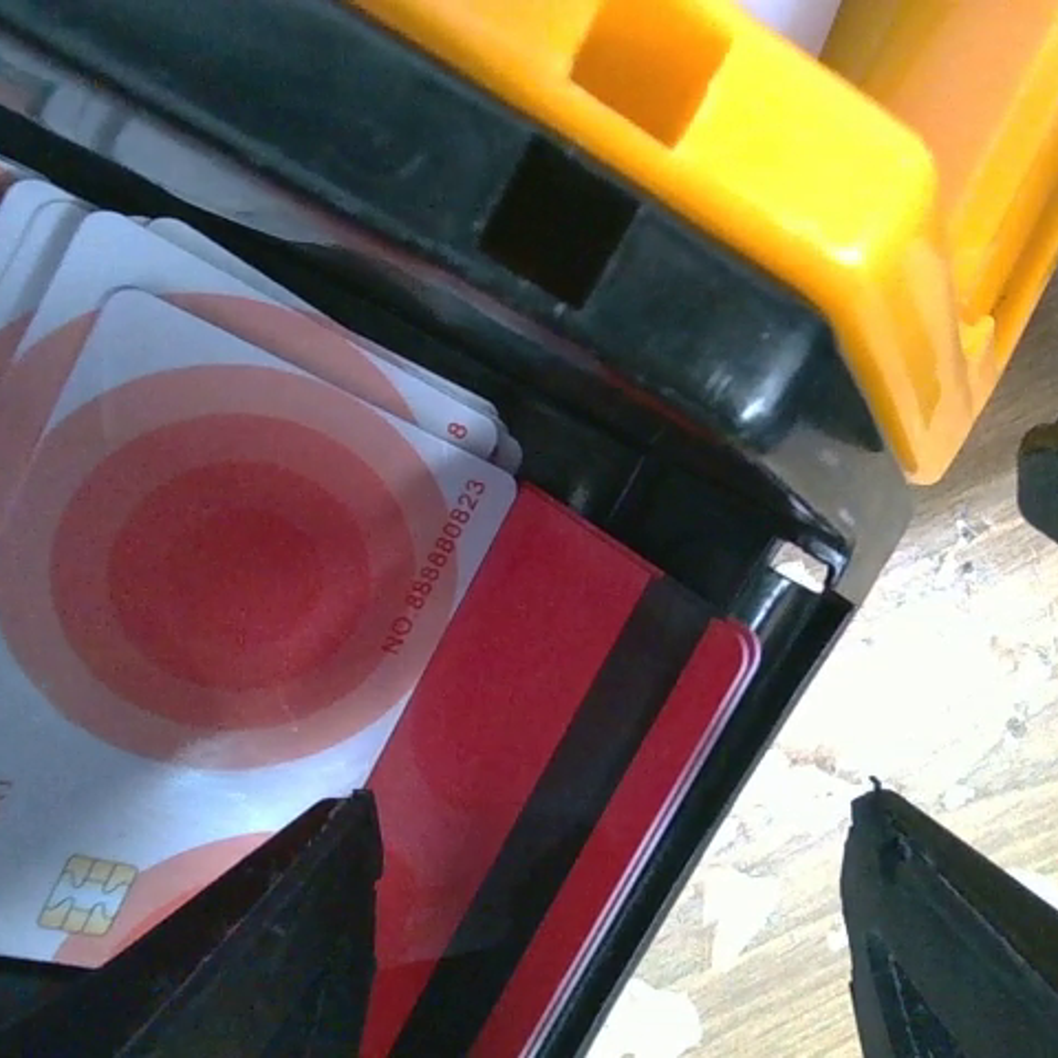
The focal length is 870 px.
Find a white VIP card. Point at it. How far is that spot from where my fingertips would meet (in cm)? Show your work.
Where the fingertips would meet: at (609, 848), depth ≈ 9.5 cm
White VIP card: at (236, 556), depth ≈ 10.4 cm
Forward = object depth - fingertip depth = 10.4 - 9.5 = 0.9 cm
Right of the fingertips ≈ -4.5 cm
Down from the fingertips ≈ -3.2 cm
Total distance = √(forward² + right² + down²) = √(0.9² + (-4.5)² + (-3.2)²) = 5.6 cm
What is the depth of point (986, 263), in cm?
8.6
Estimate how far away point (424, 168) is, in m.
0.046
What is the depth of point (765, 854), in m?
0.148
